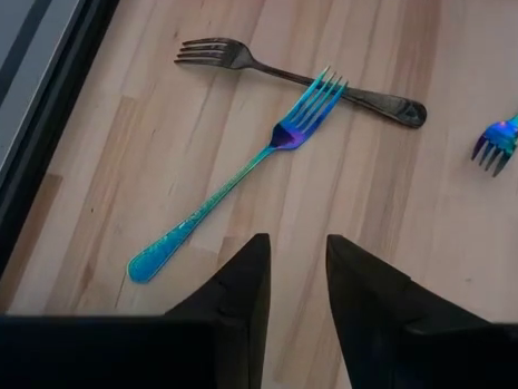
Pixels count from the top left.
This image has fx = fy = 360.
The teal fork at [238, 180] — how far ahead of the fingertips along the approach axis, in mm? 156 mm
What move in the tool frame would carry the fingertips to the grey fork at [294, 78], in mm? right 5 mm / up 43 mm / forward 195 mm
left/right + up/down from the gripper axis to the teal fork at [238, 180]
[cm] left 4 cm / down 3 cm
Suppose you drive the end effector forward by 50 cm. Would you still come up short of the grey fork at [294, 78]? no
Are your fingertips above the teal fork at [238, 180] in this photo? no
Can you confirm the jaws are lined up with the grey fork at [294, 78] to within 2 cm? no
